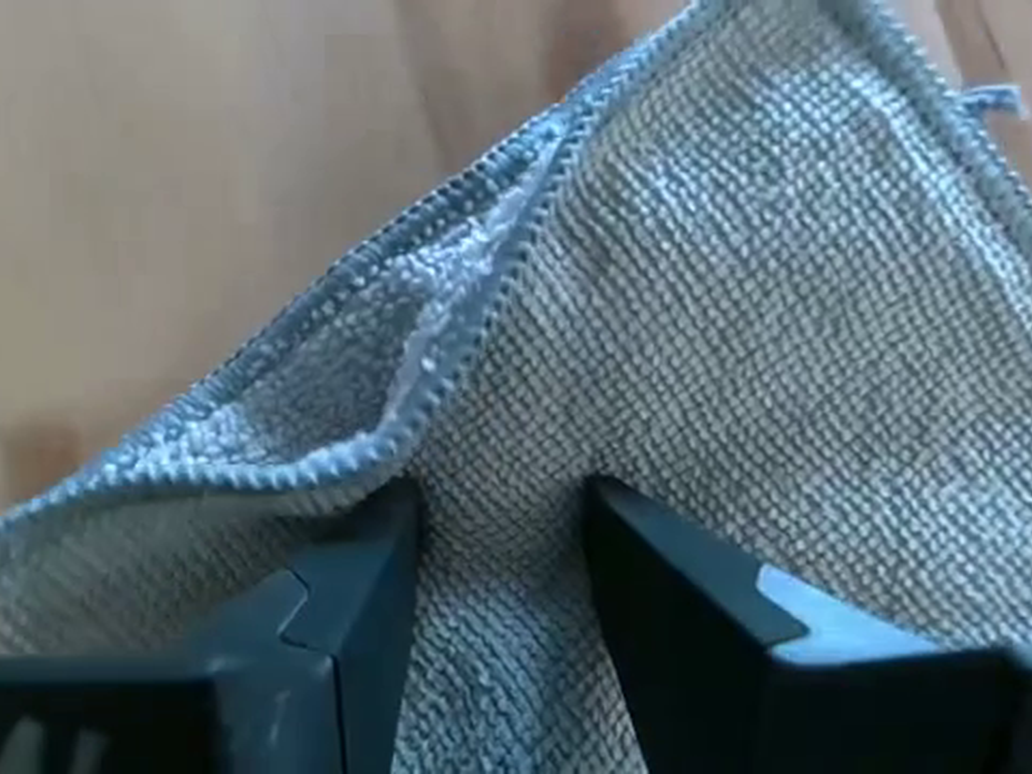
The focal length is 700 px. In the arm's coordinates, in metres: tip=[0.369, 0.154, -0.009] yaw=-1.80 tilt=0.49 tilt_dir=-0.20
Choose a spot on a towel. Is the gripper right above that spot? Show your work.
Towel: at (497, 465)
Where the gripper would land: (505, 507)
Offset right in the image ≈ -0.002 m
Offset up in the image ≈ 0.007 m
Image right, in the arm's axes = (cos(yaw), sin(yaw)) = (cos(-1.80), sin(-1.80)) = (-0.227, -0.974)
Image up, in the arm's axes = (-sin(yaw), cos(yaw)) = (0.974, -0.227)
Move = offset right * image right + offset up * image up = -0.002 * (-0.227, -0.974) + 0.007 * (0.974, -0.227) = (0.007, 0.000) m
Target = tip + move = (0.369, 0.154) + (0.007, 0.000) = (0.376, 0.154) m
Distance to move = sqrt(0.007^2 + 0.000^2) = 0.007 m
Lined up (within 0.02 m)? 0.007 < 0.02, so yes
